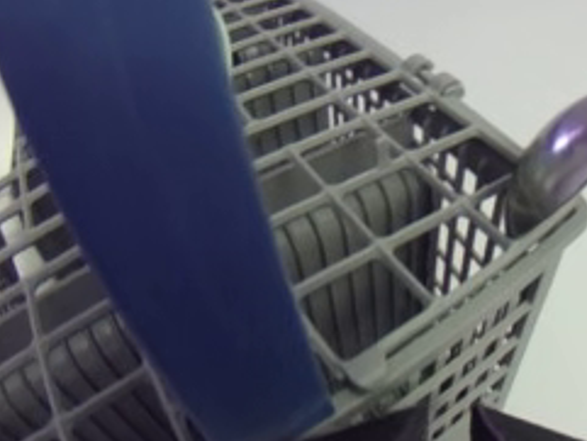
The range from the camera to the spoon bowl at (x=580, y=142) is 11.9 cm.
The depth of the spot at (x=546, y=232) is 12.4 cm.
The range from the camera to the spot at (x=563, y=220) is 12.5 cm.
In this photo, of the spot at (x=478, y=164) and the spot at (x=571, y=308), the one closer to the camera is the spot at (x=478, y=164).
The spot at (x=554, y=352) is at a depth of 20.2 cm.
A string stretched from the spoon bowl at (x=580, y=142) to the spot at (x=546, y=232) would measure 2.4 cm.
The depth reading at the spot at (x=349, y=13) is 43.4 cm.
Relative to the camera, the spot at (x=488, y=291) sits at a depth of 11.6 cm.
